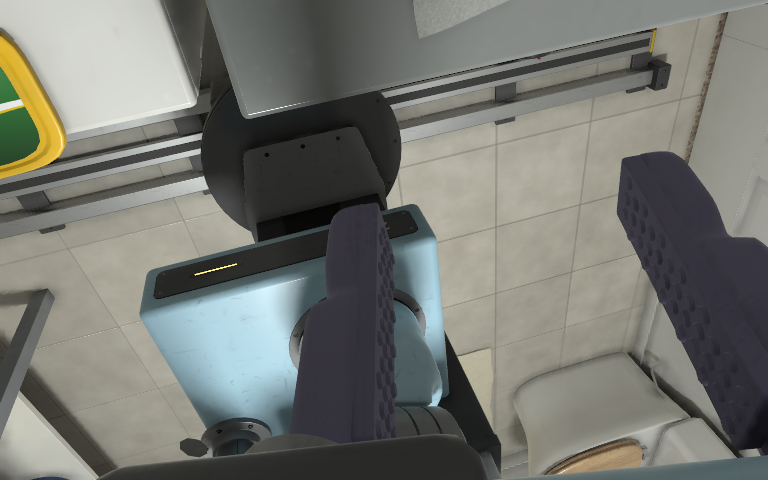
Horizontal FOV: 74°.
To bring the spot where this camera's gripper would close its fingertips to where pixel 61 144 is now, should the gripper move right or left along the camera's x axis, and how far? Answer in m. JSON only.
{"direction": "left", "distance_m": 0.248}

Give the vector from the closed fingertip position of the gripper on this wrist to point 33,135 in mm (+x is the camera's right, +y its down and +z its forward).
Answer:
(-264, -75, 266)

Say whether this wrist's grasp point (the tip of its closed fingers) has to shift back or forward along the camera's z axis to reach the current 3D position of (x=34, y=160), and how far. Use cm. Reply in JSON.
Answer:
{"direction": "forward", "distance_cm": 27.6}

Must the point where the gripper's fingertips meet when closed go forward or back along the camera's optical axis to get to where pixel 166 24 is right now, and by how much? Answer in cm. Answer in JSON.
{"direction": "forward", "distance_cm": 25.5}

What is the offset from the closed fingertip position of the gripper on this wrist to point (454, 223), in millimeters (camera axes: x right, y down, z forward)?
(225, -50, 1528)

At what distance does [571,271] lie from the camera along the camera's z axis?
1921 mm

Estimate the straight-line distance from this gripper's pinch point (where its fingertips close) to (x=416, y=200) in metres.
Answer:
1.448

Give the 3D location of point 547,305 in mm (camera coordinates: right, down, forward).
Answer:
(637, 255, 1999)

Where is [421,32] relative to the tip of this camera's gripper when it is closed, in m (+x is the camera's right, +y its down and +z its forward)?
(0.030, -0.166, 0.301)

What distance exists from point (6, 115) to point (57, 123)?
32mm

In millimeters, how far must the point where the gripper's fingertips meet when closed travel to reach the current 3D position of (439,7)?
349

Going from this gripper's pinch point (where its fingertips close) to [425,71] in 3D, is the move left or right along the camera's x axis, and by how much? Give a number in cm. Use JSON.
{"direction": "right", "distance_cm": 3.5}

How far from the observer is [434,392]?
1.809ft

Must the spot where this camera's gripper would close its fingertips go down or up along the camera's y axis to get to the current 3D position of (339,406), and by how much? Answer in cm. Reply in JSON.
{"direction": "down", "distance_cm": 2.8}

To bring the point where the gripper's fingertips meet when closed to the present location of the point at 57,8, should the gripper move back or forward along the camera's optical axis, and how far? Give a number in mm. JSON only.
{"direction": "forward", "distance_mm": 231}

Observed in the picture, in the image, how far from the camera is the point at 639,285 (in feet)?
6.798

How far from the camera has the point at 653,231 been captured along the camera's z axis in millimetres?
94

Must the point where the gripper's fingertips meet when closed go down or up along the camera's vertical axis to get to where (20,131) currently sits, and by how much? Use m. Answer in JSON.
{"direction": "up", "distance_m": 0.077}

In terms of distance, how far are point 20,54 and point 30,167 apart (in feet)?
0.283

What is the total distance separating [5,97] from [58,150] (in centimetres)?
4.8
